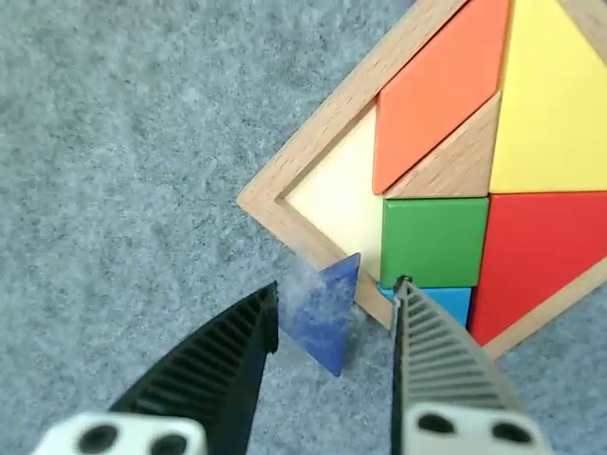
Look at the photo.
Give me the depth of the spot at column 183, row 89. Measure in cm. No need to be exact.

14 cm

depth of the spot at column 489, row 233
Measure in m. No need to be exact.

0.15 m

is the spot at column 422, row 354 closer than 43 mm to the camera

nope

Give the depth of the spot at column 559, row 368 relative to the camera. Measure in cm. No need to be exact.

18 cm

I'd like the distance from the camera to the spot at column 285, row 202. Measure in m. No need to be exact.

0.15 m

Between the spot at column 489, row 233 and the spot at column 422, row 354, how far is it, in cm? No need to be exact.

7 cm

